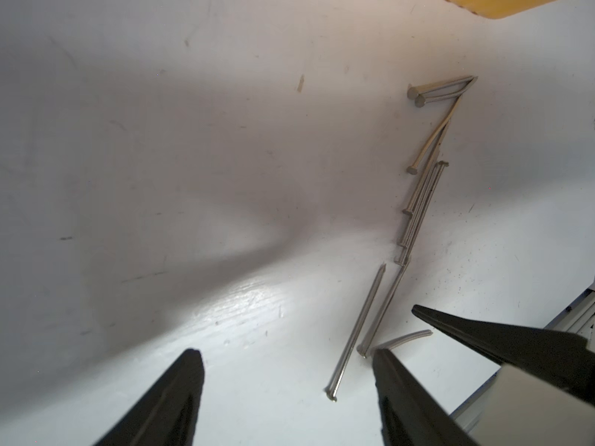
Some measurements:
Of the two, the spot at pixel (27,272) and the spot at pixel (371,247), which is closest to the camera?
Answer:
The spot at pixel (27,272).
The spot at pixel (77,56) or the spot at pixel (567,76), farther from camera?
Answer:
The spot at pixel (567,76).
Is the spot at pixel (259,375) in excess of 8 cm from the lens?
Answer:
Yes.
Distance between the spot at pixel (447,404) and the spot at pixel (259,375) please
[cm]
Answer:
23.6 cm.
